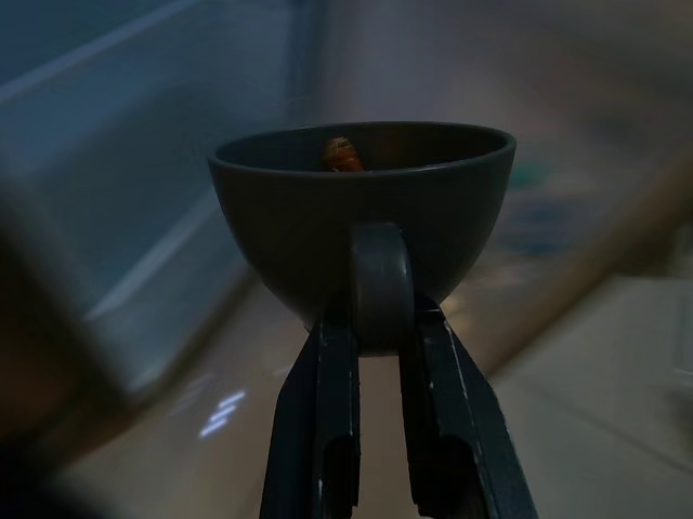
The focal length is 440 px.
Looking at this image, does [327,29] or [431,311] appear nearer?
[431,311]

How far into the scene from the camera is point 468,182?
0.109 meters

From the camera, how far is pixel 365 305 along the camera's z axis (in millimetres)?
85

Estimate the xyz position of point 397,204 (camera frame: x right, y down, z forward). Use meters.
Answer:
(0.011, -0.012, 0.102)

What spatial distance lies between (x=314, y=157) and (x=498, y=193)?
0.353ft

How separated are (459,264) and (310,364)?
0.062 metres

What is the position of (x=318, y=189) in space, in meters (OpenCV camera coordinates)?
(-0.007, -0.015, 0.102)

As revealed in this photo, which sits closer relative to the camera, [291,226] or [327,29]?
[291,226]

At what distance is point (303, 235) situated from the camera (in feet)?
0.357

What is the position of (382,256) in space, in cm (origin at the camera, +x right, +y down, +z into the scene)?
(0.7, 0.0, 8.8)

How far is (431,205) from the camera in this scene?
0.105 m

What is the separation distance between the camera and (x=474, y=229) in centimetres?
12.1

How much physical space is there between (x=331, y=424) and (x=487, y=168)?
7.7 centimetres

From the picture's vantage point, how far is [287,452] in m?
0.066

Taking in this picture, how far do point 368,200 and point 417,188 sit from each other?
0.038ft

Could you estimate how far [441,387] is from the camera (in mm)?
72

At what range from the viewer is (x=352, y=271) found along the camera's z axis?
0.088m

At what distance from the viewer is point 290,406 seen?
2.83 inches

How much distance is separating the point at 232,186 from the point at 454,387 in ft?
0.253
